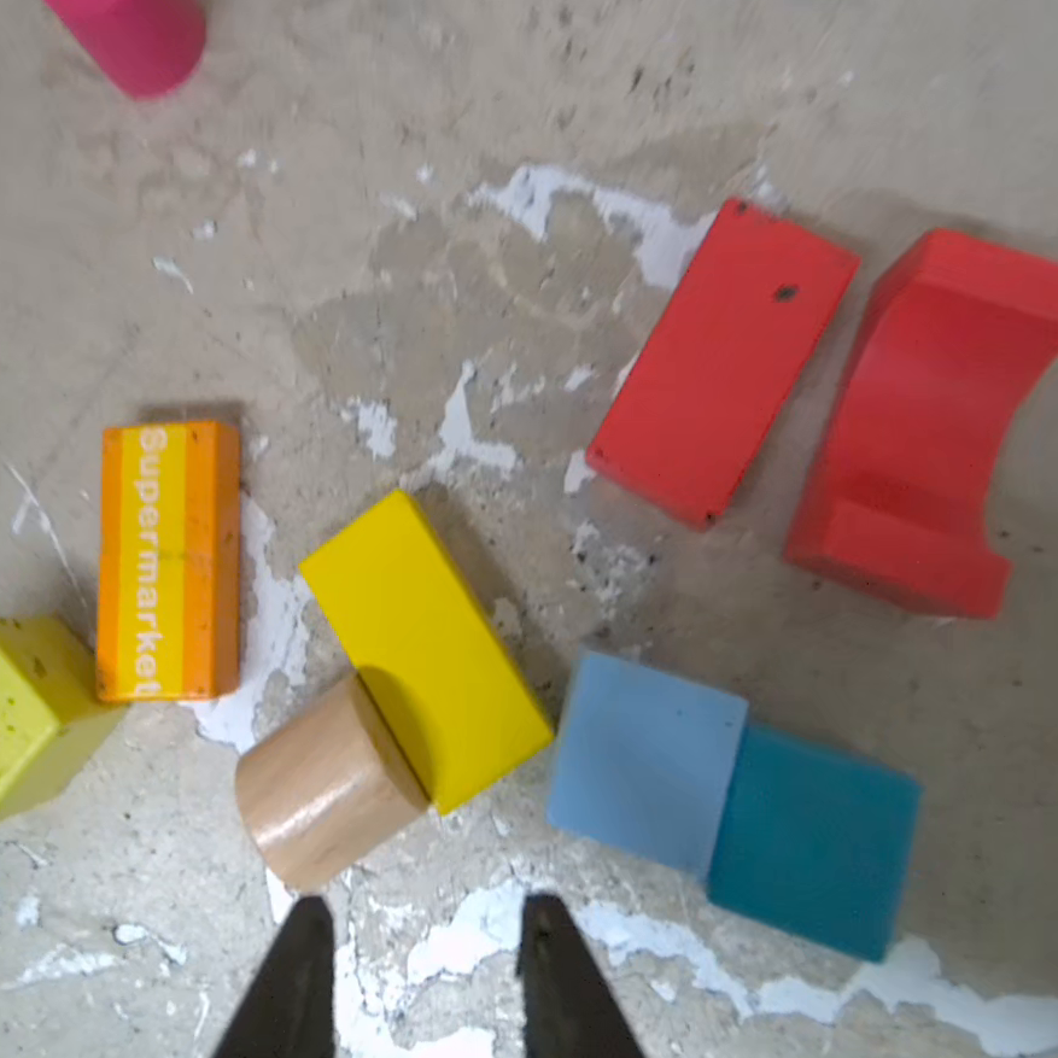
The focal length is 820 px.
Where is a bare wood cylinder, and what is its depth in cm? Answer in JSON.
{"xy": [328, 784], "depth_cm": 15.7}
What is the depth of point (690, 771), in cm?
14.3
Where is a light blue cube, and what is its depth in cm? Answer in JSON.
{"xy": [646, 759], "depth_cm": 14.4}
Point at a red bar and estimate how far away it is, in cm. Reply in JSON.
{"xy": [722, 364], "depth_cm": 16.6}
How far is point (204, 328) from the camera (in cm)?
20.2
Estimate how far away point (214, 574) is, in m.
0.181
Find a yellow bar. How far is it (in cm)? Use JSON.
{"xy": [426, 644], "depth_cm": 17.0}
